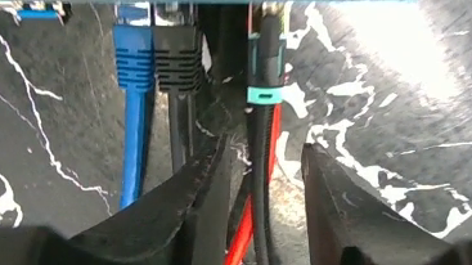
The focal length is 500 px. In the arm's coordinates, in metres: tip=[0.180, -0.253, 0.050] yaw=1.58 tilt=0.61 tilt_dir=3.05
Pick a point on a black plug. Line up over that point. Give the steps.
Black plug: at (264, 37)
Spot straight below the gripper: (267, 140)
Offset right in the image ~ -0.002 m
Offset up in the image ~ 0.034 m
Image right, in the arm's axes = (cos(yaw), sin(yaw)) = (cos(1.58), sin(1.58)) = (-0.009, 1.000)
Image up, in the arm's axes = (-sin(yaw), cos(yaw)) = (-1.000, -0.009)
Move = offset right * image right + offset up * image up = -0.002 * (-0.009, 1.000) + 0.034 * (-1.000, -0.009) = (-0.034, -0.002) m
New position = tip + move = (0.180, -0.253) + (-0.034, -0.002) = (0.146, -0.255) m
Distance to move = sqrt((-0.034)**2 + (-0.002)**2) = 0.034 m
Already lined up (within 0.02 m)? 0.034 >= 0.02, so no
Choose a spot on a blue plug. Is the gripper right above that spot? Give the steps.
Blue plug: at (132, 54)
Spot straight below the gripper: (267, 140)
Offset right in the image ~ -0.043 m
Offset up in the image ~ 0.025 m
Image right, in the arm's axes = (cos(yaw), sin(yaw)) = (cos(1.58), sin(1.58)) = (-0.009, 1.000)
Image up, in the arm's axes = (-sin(yaw), cos(yaw)) = (-1.000, -0.009)
Move = offset right * image right + offset up * image up = -0.043 * (-0.009, 1.000) + 0.025 * (-1.000, -0.009) = (-0.025, -0.043) m
New position = tip + move = (0.180, -0.253) + (-0.025, -0.043) = (0.155, -0.296) m
Distance to move = sqrt((-0.025)**2 + (-0.043)**2) = 0.050 m
Lined up (within 0.02 m)? 0.050 >= 0.02, so no
